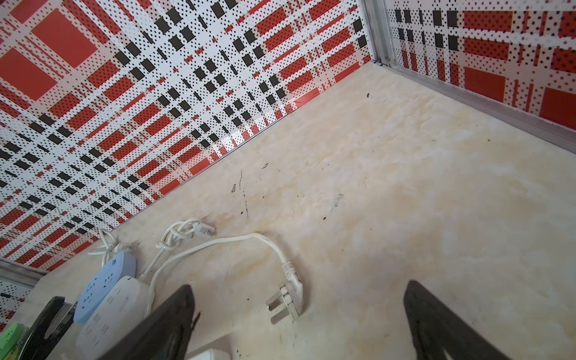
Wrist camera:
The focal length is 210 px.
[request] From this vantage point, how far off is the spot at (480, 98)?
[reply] ~31.8 centimeters
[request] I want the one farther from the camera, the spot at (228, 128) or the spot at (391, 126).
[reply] The spot at (228, 128)
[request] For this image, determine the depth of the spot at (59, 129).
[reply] ~51.3 centimeters
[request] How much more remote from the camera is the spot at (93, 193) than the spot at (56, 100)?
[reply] ~14.7 centimeters
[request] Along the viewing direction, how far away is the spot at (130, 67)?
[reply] ~46.8 centimeters
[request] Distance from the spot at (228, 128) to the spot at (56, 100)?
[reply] ~35.7 centimeters
